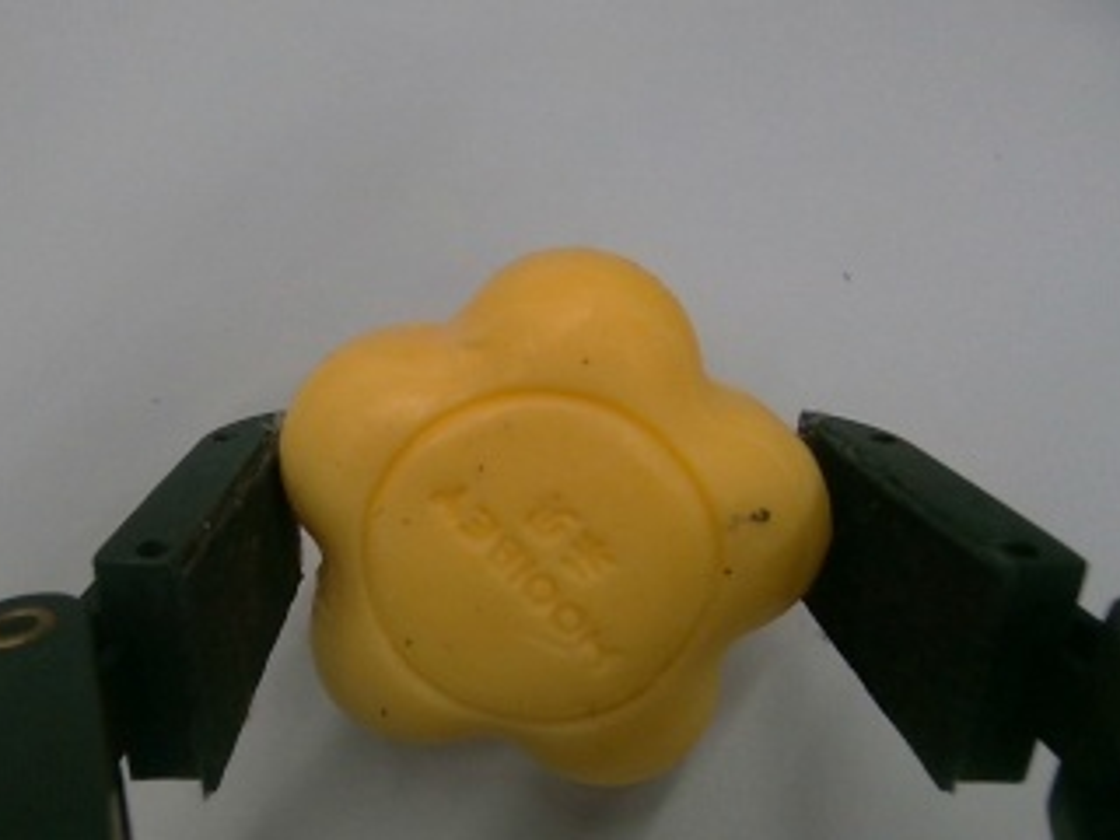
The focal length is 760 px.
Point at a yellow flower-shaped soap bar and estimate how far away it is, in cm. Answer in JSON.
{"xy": [561, 502], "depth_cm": 7.0}
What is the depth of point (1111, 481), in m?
0.124
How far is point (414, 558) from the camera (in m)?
0.072
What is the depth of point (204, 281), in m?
0.147
